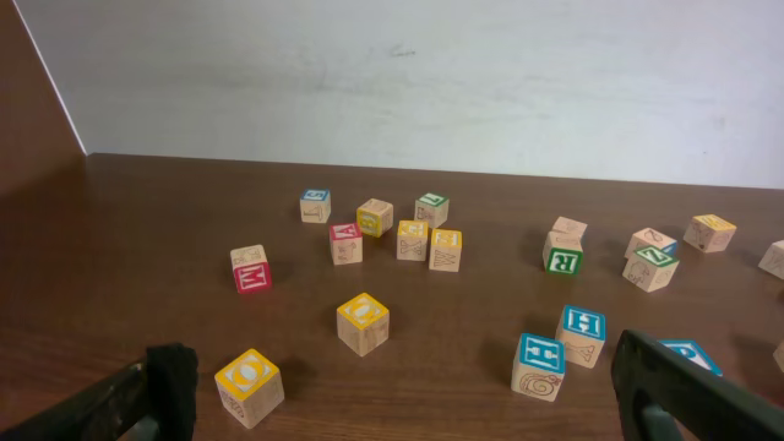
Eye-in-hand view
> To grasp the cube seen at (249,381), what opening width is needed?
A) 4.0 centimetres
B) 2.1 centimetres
A
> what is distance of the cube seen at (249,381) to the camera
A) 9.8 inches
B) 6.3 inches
A
